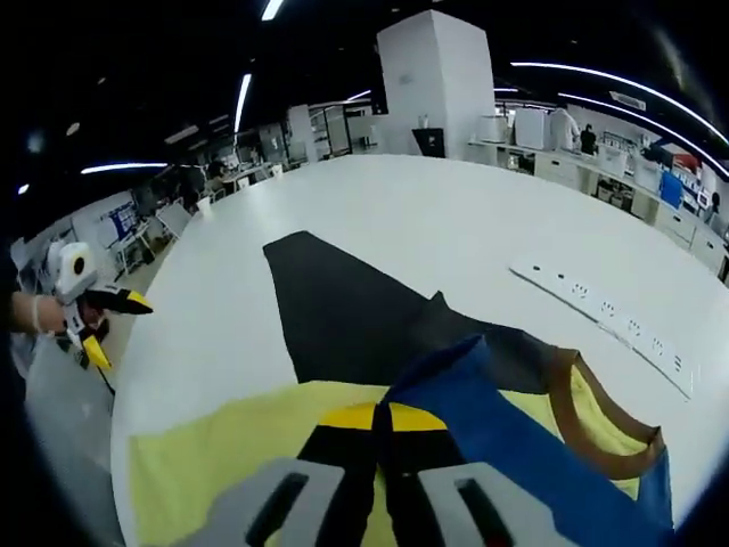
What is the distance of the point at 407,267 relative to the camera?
288mm

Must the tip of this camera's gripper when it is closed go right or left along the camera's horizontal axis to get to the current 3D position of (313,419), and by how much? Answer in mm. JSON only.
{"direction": "left", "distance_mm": 56}

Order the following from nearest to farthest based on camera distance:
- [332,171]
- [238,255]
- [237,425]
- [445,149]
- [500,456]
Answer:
[500,456]
[237,425]
[238,255]
[332,171]
[445,149]

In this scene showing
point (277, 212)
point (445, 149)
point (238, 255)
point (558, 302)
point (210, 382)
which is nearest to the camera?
point (210, 382)

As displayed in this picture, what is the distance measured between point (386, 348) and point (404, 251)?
162 millimetres

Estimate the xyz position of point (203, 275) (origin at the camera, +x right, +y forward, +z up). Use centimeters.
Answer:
(-33.0, 36.8, 2.8)

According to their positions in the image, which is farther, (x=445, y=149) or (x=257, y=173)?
(x=257, y=173)

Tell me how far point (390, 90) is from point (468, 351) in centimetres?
338.7

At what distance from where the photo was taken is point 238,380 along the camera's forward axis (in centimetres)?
18.3

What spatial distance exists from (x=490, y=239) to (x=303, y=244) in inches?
11.61

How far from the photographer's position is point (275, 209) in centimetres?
61.7

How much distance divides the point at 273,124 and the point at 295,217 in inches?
237.59

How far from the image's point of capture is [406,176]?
0.699 metres

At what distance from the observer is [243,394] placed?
0.560 feet

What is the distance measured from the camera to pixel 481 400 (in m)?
0.140

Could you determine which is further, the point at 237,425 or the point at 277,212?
the point at 277,212

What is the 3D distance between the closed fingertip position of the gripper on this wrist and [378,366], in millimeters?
55

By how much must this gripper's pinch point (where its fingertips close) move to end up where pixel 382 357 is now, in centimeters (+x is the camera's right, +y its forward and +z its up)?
(-0.7, 6.1, 0.1)

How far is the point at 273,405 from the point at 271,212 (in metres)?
0.569

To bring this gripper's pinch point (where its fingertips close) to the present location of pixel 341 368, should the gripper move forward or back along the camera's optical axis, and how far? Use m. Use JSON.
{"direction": "forward", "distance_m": 0.057}

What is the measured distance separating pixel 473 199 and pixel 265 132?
6.213m

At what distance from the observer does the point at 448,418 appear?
0.439 ft

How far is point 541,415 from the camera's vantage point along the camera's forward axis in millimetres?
119

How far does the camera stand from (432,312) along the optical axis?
0.709 ft

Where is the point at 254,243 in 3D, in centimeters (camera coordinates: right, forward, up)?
(-24.8, 43.4, 9.5)

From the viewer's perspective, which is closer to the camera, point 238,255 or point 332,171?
point 238,255

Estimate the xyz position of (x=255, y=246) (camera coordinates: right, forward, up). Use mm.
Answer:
(-236, 418, 84)
